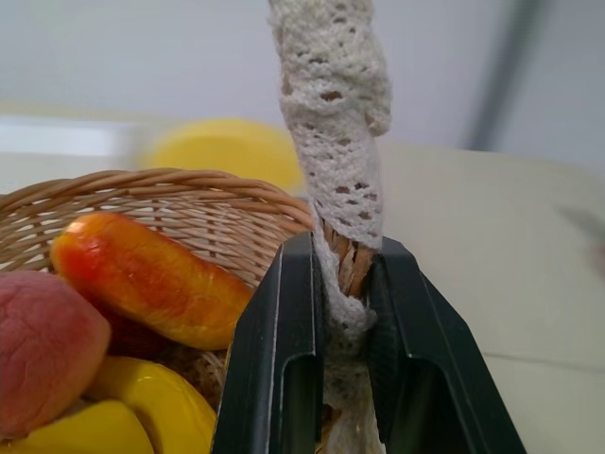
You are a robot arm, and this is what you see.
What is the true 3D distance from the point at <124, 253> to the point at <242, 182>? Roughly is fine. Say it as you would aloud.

Three inches.

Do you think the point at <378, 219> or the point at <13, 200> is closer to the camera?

The point at <378, 219>.

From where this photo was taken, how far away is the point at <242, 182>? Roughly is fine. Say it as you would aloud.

Nine inches.

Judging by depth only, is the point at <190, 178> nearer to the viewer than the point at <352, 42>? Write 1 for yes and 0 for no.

0

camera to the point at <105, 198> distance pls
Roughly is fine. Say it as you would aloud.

Eight inches.

